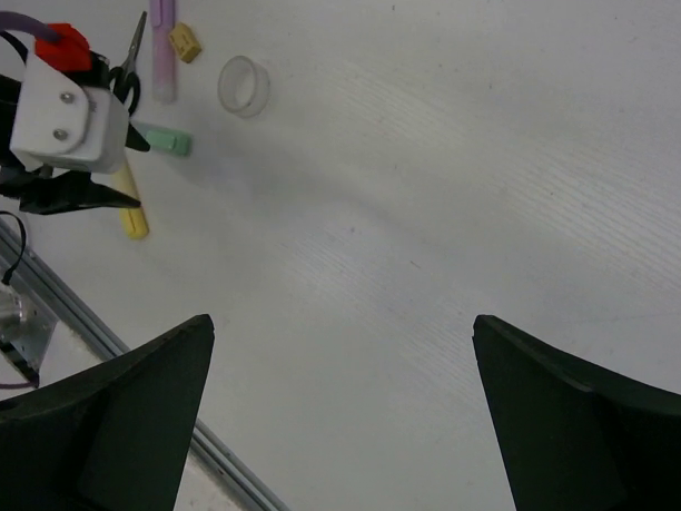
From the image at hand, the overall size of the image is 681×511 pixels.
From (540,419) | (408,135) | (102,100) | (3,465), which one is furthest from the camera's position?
(408,135)

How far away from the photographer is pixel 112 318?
526 millimetres

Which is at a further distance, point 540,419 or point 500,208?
point 500,208

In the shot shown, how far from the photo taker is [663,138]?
0.281 metres

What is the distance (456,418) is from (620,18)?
310 millimetres

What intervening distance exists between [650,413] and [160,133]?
0.481 meters

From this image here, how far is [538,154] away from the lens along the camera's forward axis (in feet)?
1.031

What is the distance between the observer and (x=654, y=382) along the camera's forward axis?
0.288m

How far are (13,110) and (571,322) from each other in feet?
1.296

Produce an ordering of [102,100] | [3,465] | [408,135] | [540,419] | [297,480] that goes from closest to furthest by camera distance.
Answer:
[3,465], [540,419], [102,100], [408,135], [297,480]

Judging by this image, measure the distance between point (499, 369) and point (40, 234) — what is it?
641 mm

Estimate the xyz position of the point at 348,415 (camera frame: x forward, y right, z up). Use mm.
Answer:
(390, 8, -143)

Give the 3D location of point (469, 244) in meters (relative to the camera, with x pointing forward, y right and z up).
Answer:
(0.338, 0.100, 0.009)

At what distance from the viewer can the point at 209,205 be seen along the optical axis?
0.451 metres

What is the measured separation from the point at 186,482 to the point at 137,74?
17.91 inches

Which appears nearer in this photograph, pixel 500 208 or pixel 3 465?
pixel 3 465

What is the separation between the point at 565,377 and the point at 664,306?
25.9cm

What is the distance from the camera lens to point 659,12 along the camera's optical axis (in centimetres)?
28.0

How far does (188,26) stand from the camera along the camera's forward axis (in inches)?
17.90

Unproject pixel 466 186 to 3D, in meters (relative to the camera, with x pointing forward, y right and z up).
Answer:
(0.338, 0.098, 0.053)

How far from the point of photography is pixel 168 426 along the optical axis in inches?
4.45

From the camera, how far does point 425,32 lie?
347 mm

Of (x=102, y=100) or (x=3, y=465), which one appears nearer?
(x=3, y=465)
